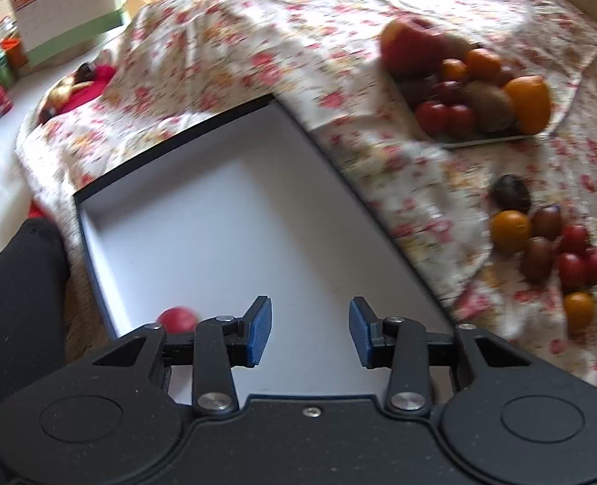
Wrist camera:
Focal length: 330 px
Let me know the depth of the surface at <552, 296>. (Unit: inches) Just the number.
8.7
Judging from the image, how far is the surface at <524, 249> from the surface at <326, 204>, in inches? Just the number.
7.1
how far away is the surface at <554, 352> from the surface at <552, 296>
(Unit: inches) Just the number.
2.0
